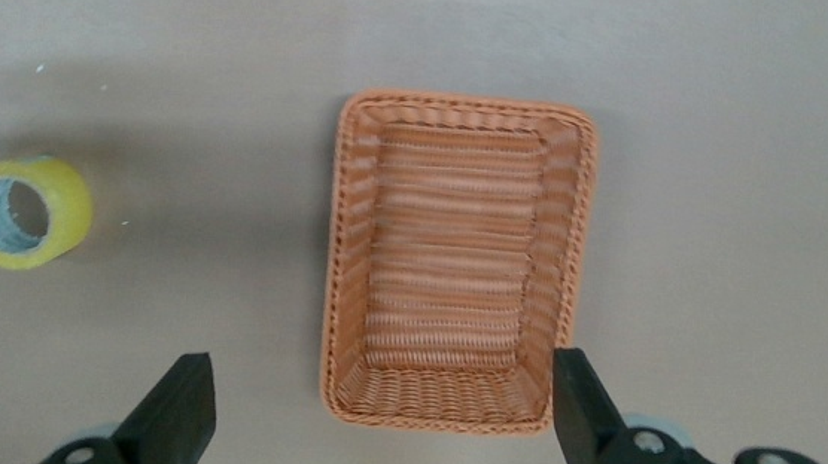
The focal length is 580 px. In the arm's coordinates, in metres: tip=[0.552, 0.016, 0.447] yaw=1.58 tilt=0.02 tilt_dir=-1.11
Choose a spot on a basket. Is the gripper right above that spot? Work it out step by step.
Basket: at (463, 192)
Where the gripper would land: (414, 157)
Error right in the picture: about 0.051 m
Error up in the picture: about -0.037 m
Picture right, in the arm's axes = (cos(yaw), sin(yaw)) = (cos(1.58), sin(1.58)) = (-0.009, 1.000)
Picture up, in the arm's axes = (-sin(yaw), cos(yaw)) = (-1.000, -0.009)
Move = error right * picture right + error up * picture up = 0.051 * (-0.009, 1.000) + (-0.037) * (-1.000, -0.009) = (0.037, 0.051) m
Target = tip + move = (0.552, 0.016) + (0.037, 0.051) = (0.589, 0.067) m
Length of the move = sqrt(0.037^2 + 0.051^2) = 0.063 m
Lined up (within 0.02 m)? 0.063 >= 0.02, so no
